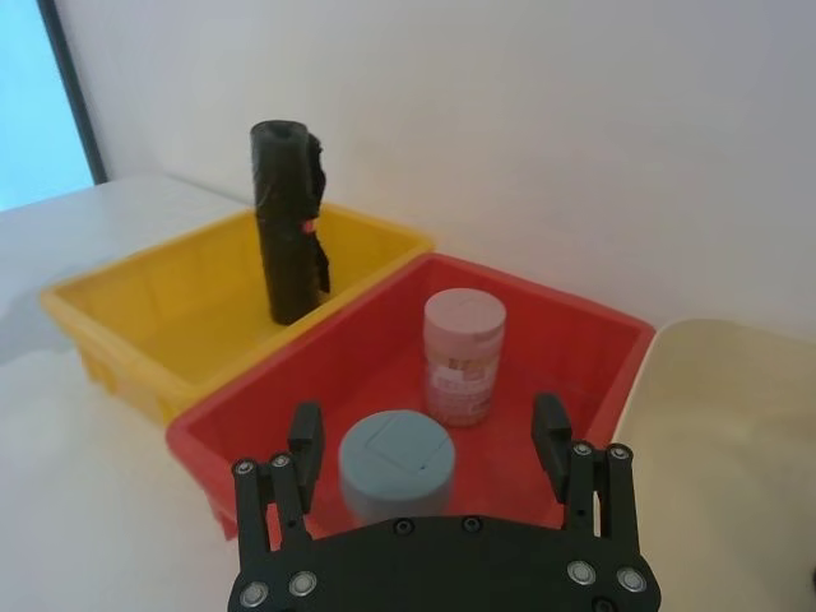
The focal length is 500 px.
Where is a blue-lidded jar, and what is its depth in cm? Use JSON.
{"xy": [397, 460], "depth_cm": 20.7}
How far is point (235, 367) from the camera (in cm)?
27.7
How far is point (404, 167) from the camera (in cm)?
49.5
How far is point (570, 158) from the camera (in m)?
0.399
